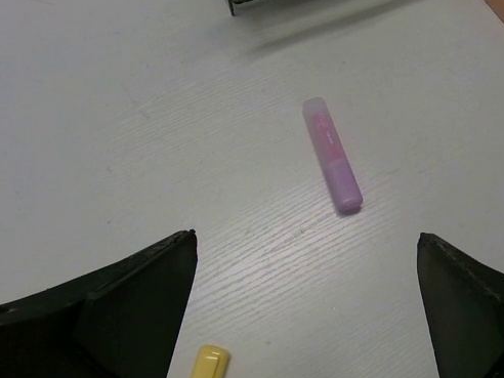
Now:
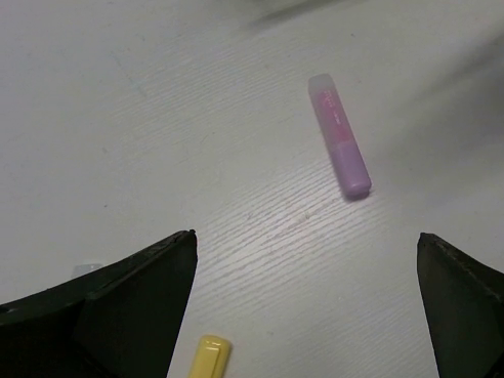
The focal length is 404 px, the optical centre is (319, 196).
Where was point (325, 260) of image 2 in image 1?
[319, 272]
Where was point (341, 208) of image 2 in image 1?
[335, 222]
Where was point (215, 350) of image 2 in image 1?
[214, 359]
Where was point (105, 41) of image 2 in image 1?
[111, 68]
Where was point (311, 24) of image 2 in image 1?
[305, 52]
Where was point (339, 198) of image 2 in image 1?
[332, 213]
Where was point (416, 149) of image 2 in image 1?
[404, 166]
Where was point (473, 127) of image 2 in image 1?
[458, 146]
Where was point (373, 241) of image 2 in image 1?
[365, 253]
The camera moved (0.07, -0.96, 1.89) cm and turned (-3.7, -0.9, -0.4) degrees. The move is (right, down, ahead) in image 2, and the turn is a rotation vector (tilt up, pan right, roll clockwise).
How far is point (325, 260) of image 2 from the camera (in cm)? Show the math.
In image 1: (319, 272)
Lens distortion: small
Corrected for the turn = (319, 272) rotated by (3.7, 0.9, 0.4) degrees = (325, 245)
Disparity in y = 245 - 260 = -15 px
Pixels from centre = 245 - 196 = 49 px
Depth = (focal length * move down - pixels from centre * move ahead) / disparity = (404 * (-0.96) - 49 * 1.89) / (-15) = (-387.84 - 92.61) / (-15) = -480.45 / (-15) = 32.0 cm
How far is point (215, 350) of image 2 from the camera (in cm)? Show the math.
In image 1: (214, 359)
Lens distortion: small
Corrected for the turn = (214, 359) rotated by (3.7, 0.9, 0.4) degrees = (222, 328)
Disparity in y = 328 - 350 = -22 px
Pixels from centre = 328 - 196 = 132 px
Depth = (focal length * move down - pixels from centre * move ahead) / disparity = (404 * (-0.96) - 132 * 1.89) / (-22) = (-387.84 - 249.48) / (-22) = -637.32 / (-22) = 29.0 cm
